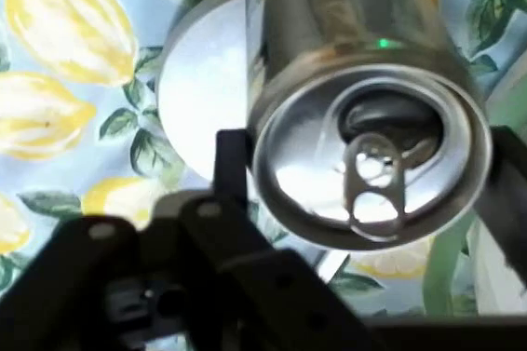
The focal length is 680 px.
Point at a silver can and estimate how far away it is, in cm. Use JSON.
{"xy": [368, 119], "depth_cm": 15.1}
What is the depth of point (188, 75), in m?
0.382
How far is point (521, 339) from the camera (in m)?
0.092
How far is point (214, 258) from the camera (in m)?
0.107
